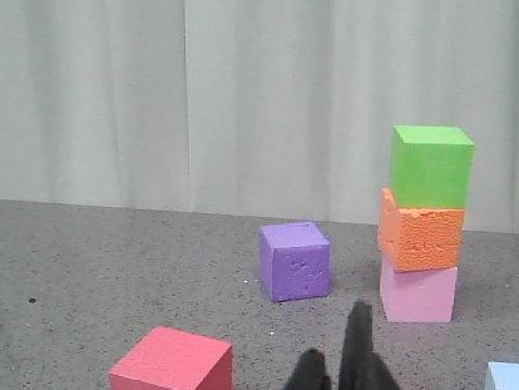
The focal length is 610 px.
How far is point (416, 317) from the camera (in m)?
0.594
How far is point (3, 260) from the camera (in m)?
0.664
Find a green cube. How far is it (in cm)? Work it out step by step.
Position in the image: (430, 163)
Edge pixels: (432, 206), (433, 126)
Size in the image = sqrt((433 - 432)**2 + (206 - 126)**2) = 80 px
Physical size ~ 7.5 cm
Depth = focal length * physical size / size in the image = 610 * 7.5 / 80 = 57.2 cm
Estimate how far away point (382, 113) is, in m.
0.762
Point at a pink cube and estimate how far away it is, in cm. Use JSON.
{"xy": [172, 383], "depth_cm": 39.6}
